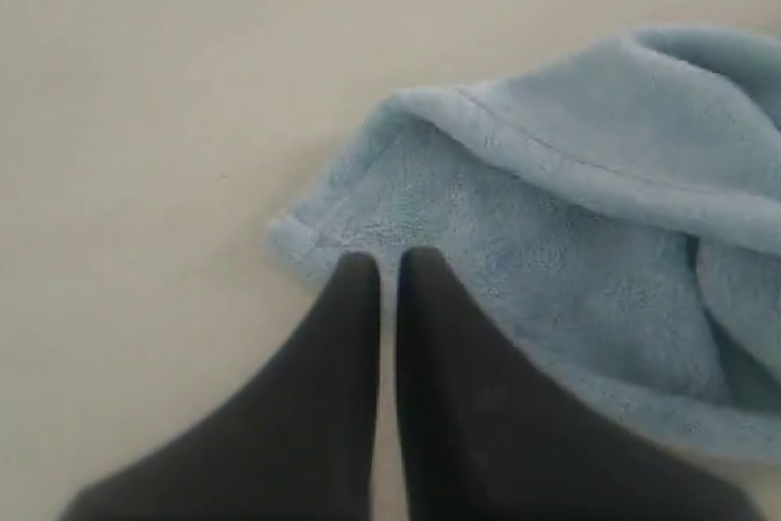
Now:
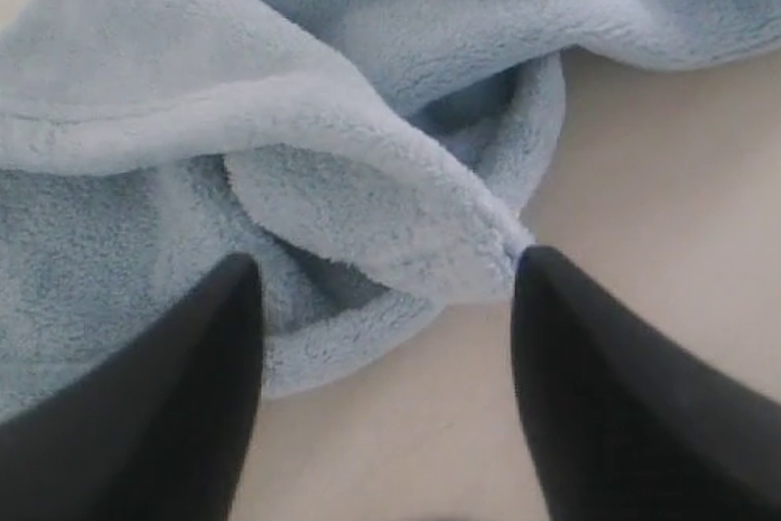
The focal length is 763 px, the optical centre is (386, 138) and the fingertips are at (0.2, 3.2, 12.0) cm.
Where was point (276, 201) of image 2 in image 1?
[742, 299]
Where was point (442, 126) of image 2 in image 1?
out of view
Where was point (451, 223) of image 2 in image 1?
out of view
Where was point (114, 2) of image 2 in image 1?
[655, 92]
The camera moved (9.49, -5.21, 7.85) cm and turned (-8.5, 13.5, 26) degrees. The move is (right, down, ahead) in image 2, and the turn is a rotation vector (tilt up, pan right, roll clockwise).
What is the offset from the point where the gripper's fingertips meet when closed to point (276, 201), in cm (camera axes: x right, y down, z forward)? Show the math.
Same point in image 1: (742, 299)
Lens distortion: small
Corrected for the turn = (742, 299) rotated by (8.5, -13.5, -26) degrees = (552, 60)
Disparity in x = 552 - 276 = 276 px
Pixels from centre = 552 - 386 = 166 px
Depth = (focal length * move right - pixels from centre * move ahead) / disparity = (763 * 9.49 - 166 * 7.85) / 276 = (7240.87 - 1303.1) / 276 = 5937.77 / 276 = 21.5 cm
Right of the camera = (x - centre x) * depth / focal length = (276 - 386) * 21.5 / 763 = -3.1 cm
Down from the camera = (y - centre y) * depth / focal length = (201 - 138) * 21.5 / 763 = 1.8 cm
Offset = (right, down, depth) - fingertips = (-3.1, 1.8, 21.5) - (0.2, 3.2, 12.0) = (-3.3, -1.4, 9.5) cm
Is that point where the fingertips would close? no
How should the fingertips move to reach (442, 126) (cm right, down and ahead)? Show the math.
Same point in image 1: out of view, so can't triangulate
Depth by eye: about 24.0 cm
Right of the camera = (x - centre x) * depth / focal length = (442 - 386) * 24.0 / 763 = 1.8 cm
Down from the camera = (y - centre y) * depth / focal length = (126 - 138) * 24.0 / 763 = -0.4 cm
Offset = (right, down, depth) - fingertips = (1.8, -0.4, 24.0) - (0.2, 3.2, 12.0) = (1.6, -3.6, 12.0) cm
Is that point where the fingertips would close? no
